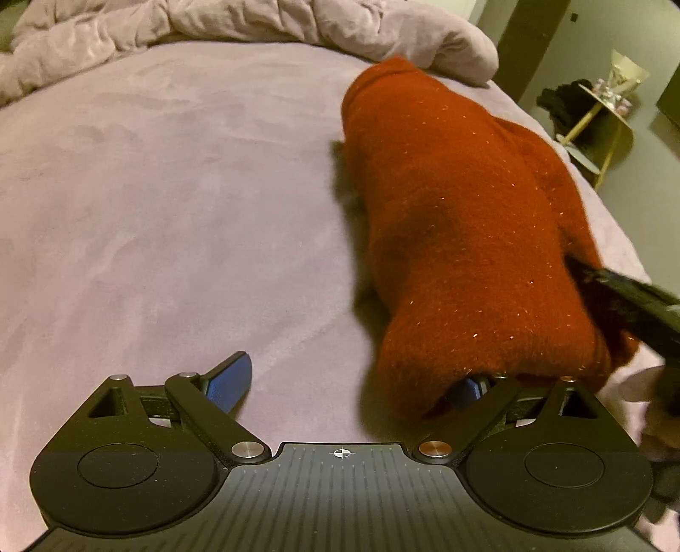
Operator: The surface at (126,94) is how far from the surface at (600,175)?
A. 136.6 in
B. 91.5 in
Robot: B.
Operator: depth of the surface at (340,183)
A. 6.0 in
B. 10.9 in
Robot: B.
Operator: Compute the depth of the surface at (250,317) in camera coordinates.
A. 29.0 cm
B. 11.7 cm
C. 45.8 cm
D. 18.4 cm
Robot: D.
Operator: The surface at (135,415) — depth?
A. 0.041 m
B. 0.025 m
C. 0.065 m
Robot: C.
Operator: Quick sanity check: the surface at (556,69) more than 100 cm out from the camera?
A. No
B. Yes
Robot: B.
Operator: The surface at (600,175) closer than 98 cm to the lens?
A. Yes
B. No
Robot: B.
